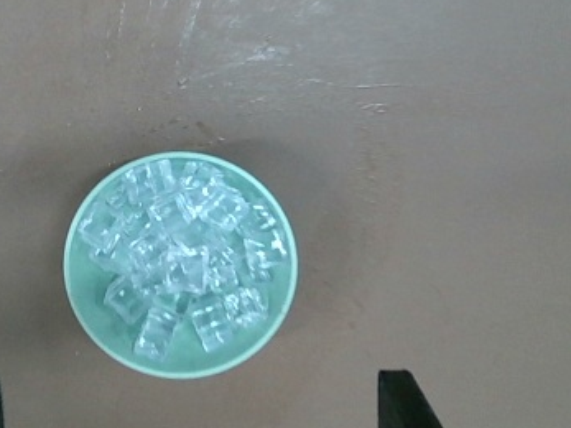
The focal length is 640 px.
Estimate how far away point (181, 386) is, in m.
0.430
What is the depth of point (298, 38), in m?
0.405
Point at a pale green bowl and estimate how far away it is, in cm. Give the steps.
Position in the image: (186, 362)
Opposite edges: (64, 265), (297, 265)
Size in the image = 297 - 64 = 233 px
Real size ≈ 13.3 cm
Distance = focal length · real size / size in the image = 640 · 13.3 / 233 = 36.5 cm
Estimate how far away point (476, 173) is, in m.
0.418
